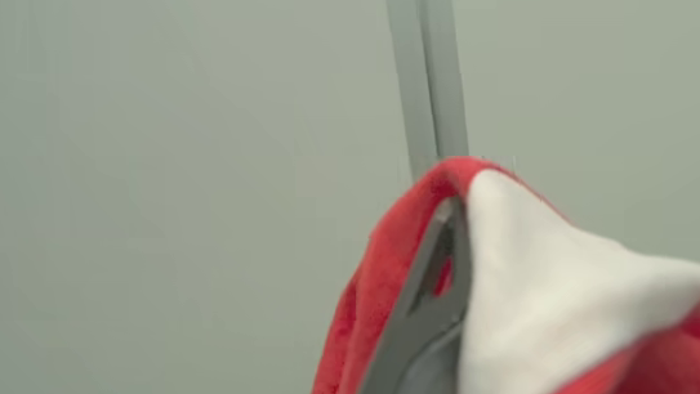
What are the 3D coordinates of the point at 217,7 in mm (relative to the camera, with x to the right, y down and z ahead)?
(-113, -165, 568)

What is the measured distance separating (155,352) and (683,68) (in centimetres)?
64.3

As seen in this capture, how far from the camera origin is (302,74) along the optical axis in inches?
23.24

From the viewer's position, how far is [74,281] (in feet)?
1.895

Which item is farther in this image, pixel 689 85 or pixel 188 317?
pixel 689 85

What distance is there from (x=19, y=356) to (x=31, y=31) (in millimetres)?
270

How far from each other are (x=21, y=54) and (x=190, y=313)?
256 mm

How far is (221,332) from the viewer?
2.000ft

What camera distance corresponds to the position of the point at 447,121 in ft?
2.091

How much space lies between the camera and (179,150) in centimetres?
57.9

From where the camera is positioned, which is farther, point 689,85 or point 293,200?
point 689,85

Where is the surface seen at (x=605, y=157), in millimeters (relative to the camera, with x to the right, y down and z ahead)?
(292, -45, 685)

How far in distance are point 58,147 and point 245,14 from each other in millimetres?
190

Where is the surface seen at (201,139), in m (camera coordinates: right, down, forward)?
(-0.128, -0.051, 0.582)

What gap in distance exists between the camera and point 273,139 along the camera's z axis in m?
0.594

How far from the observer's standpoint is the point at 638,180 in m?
0.698

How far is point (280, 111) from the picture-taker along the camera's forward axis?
59.1cm

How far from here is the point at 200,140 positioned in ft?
1.907

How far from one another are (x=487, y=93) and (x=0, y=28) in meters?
0.430

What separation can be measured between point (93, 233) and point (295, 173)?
6.95 inches
